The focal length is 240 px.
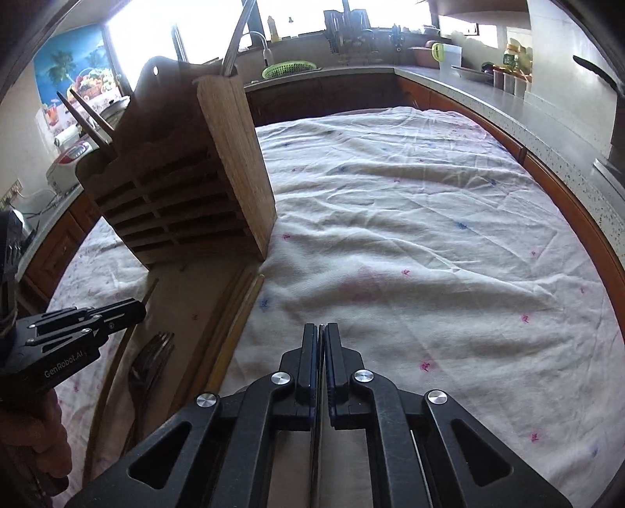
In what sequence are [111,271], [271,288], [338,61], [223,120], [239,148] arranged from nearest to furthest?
[223,120]
[239,148]
[271,288]
[111,271]
[338,61]

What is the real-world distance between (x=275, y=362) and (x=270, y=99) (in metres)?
1.211

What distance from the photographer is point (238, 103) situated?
130 millimetres

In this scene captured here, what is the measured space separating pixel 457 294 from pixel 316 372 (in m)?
0.106

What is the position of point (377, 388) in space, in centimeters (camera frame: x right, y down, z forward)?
(1.9, 3.8, 6.7)

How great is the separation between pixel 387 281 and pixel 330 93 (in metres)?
1.127

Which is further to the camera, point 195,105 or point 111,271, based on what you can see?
point 111,271

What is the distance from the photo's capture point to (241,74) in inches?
46.13

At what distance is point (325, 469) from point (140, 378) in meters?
0.139

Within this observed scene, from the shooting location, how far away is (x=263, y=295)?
16.2 centimetres

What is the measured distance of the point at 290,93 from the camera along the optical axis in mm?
921

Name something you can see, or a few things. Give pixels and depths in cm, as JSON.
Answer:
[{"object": "green basket", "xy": [286, 70], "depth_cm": 89.8}, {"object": "white flowered cloth", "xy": [409, 235], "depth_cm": 17.4}]

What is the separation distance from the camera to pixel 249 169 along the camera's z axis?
156 millimetres

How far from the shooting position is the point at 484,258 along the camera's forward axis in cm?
14.8

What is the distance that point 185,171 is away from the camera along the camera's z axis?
123mm

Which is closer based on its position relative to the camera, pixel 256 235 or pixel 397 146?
pixel 256 235

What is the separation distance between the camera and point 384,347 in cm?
12.5

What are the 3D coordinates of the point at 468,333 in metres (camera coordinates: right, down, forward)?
(0.089, 0.039, 0.119)
